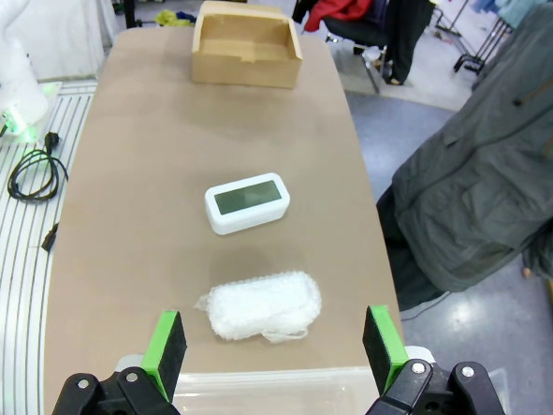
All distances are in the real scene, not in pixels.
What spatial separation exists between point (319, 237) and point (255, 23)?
0.58 metres

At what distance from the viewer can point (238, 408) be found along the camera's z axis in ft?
1.41

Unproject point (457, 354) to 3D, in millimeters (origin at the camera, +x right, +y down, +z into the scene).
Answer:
(895, 713, 1402)

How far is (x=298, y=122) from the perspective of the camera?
2.401 ft

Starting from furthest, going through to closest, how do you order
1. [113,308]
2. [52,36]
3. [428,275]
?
[52,36], [428,275], [113,308]

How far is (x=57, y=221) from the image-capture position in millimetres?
647

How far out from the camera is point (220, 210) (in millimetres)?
538

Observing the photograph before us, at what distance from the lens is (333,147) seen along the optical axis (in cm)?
71.5

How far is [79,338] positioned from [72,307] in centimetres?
5.2

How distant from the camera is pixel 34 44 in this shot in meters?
1.46

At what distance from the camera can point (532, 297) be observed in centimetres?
165.1

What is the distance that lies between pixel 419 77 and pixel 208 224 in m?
2.62

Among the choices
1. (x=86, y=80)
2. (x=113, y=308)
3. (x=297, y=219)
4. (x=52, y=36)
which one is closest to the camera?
(x=113, y=308)

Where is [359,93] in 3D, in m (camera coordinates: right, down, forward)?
(0.581, -0.798, 2.240)

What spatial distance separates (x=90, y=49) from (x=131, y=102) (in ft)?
4.73

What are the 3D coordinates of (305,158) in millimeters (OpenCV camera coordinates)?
(59, -99, 683)

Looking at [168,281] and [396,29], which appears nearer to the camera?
[168,281]

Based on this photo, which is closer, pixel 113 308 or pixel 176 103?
pixel 113 308

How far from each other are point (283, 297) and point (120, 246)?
0.930 ft

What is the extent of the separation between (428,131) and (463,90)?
91.4cm

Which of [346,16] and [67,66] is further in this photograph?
[346,16]

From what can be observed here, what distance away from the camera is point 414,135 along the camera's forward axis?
2.14m

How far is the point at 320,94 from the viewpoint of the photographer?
2.609ft
